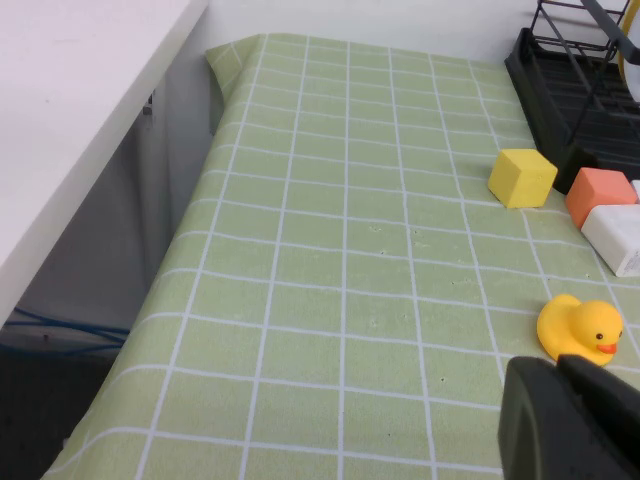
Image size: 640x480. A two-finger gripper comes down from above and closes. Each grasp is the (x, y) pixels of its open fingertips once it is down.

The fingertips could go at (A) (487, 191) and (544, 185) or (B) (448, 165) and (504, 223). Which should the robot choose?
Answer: A

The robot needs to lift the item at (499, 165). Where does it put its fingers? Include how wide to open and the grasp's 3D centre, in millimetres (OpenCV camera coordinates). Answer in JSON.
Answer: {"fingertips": [[490, 161], [545, 218]], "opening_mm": 83, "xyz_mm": [166, -50, 504]}

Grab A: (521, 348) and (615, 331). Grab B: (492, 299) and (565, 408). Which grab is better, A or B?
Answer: A

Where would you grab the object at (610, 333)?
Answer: [[530, 290], [621, 391]]

